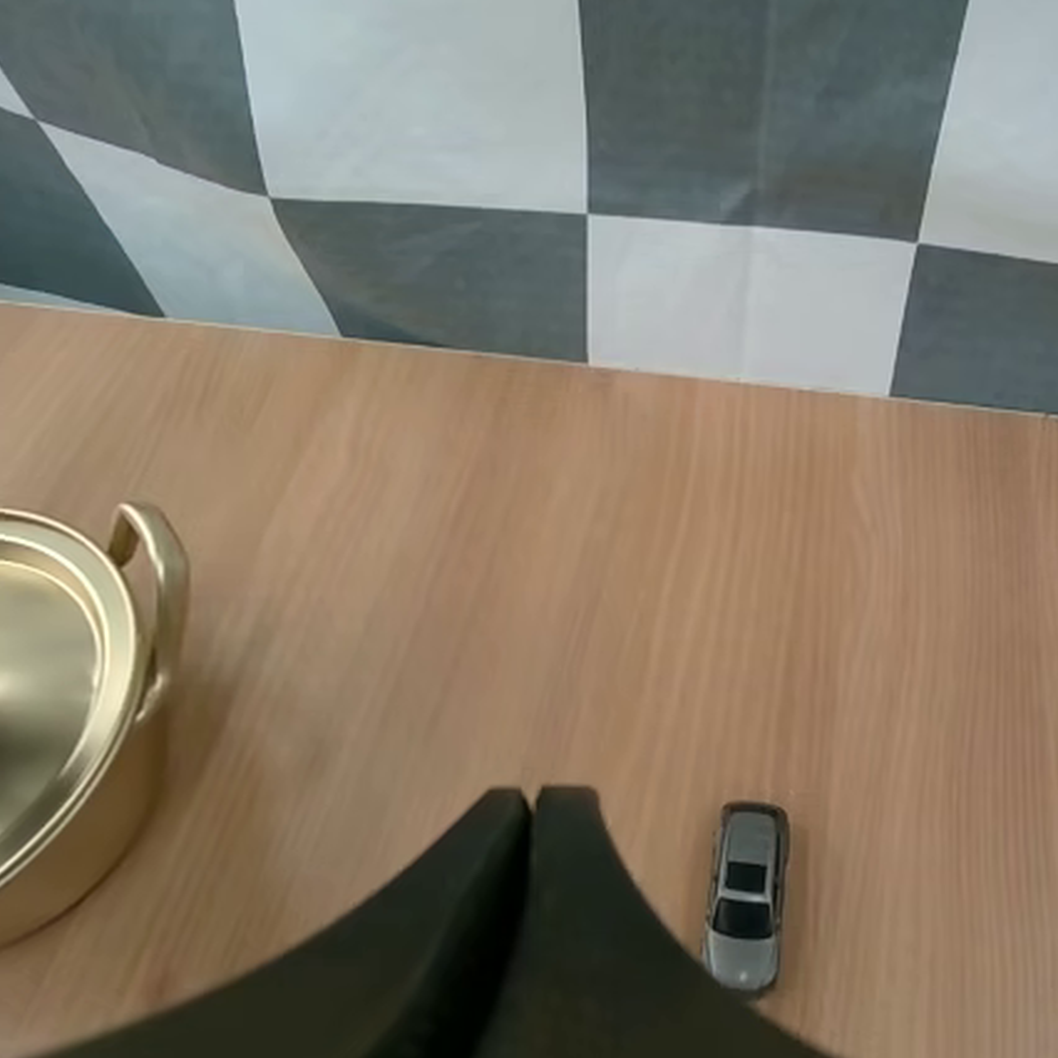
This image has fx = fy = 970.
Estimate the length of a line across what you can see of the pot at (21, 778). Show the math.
Real size ≈ 15.6 cm
Opposite edges: (16, 510), (16, 940)
Size in pixels = 940 - 510 = 430 px
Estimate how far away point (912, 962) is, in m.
0.34
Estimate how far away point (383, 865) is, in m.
0.36
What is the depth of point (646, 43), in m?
0.40
